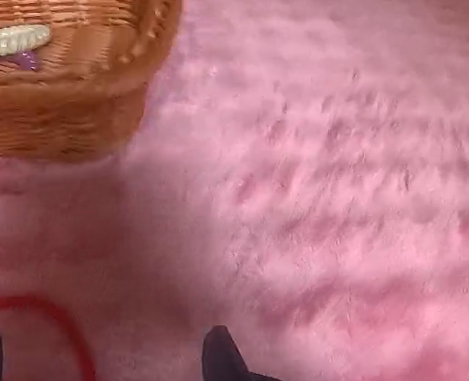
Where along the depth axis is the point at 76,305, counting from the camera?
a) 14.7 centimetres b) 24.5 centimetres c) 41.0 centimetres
a) 14.7 centimetres
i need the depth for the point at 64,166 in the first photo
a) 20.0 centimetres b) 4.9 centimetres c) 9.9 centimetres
a) 20.0 centimetres
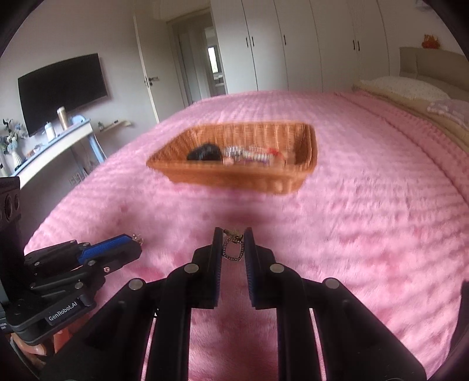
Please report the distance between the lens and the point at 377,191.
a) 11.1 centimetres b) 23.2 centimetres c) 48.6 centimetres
b) 23.2 centimetres
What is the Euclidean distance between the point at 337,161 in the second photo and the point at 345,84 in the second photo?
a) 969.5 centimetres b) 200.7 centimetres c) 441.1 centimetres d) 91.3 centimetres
b) 200.7 centimetres
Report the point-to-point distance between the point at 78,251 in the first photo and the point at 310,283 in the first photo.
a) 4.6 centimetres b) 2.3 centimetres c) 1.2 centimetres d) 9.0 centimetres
d) 9.0 centimetres
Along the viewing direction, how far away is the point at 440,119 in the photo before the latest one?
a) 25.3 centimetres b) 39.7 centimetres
a) 25.3 centimetres
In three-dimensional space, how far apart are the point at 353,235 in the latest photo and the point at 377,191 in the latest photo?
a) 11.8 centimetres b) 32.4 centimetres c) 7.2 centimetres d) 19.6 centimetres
a) 11.8 centimetres
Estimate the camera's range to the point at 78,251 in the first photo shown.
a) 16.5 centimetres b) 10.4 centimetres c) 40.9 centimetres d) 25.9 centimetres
a) 16.5 centimetres
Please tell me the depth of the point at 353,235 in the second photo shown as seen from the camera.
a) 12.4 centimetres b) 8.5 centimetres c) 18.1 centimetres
c) 18.1 centimetres
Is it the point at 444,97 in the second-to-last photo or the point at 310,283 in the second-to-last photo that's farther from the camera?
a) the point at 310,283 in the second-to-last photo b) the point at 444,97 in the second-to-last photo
b) the point at 444,97 in the second-to-last photo
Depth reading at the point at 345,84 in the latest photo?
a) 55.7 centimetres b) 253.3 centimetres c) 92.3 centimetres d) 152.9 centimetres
d) 152.9 centimetres
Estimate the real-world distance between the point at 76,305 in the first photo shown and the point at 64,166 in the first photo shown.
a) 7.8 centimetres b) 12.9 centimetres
a) 7.8 centimetres
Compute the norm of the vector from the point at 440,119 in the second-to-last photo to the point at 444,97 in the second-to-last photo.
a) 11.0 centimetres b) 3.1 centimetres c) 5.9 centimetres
b) 3.1 centimetres
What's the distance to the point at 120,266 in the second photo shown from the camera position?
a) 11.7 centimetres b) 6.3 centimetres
a) 11.7 centimetres
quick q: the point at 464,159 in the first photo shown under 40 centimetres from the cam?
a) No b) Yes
b) Yes
